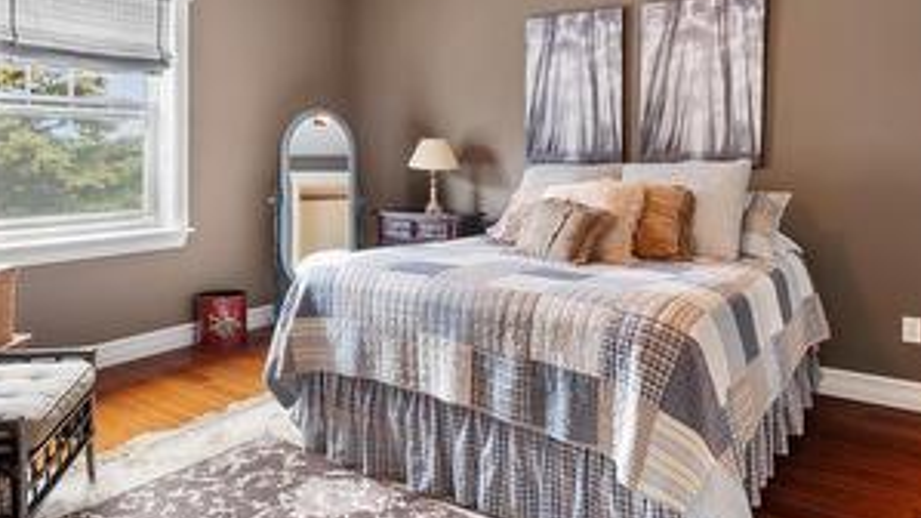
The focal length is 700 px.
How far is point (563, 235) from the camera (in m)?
2.836
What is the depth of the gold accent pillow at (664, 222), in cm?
299.6
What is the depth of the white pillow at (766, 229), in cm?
315.8
